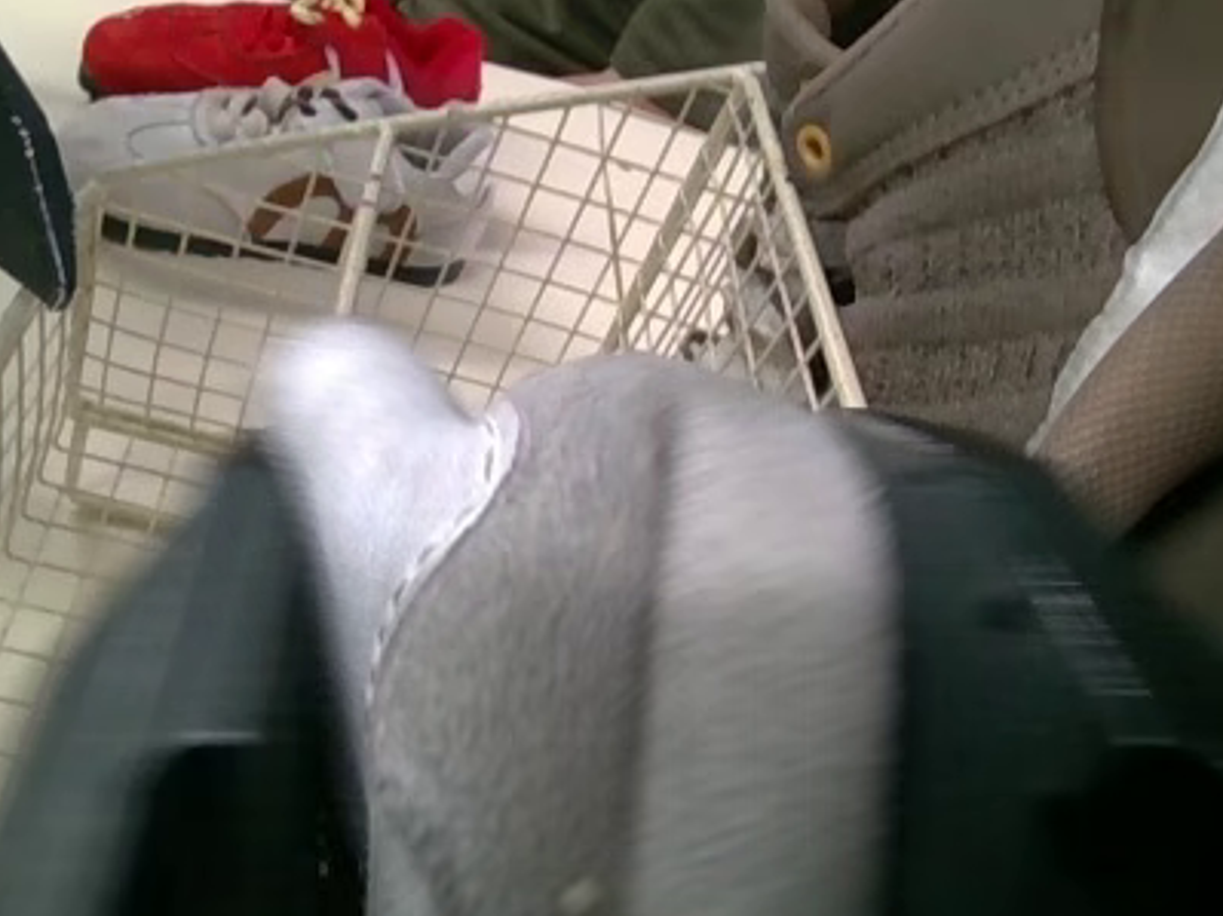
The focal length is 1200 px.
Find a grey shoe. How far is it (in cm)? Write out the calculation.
Location: (605, 651)
Edge pixels: (339, 644), (893, 661)
Size in the image = √((893 − 339)² + (661 − 644)²) = 554 px
Physical size ≈ 2.9 cm
Distance = focal length × physical size / size in the image = 1200 × 2.9 / 554 = 6.3 cm
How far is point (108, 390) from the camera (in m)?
0.375
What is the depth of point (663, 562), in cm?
6.4
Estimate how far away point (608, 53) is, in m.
1.016
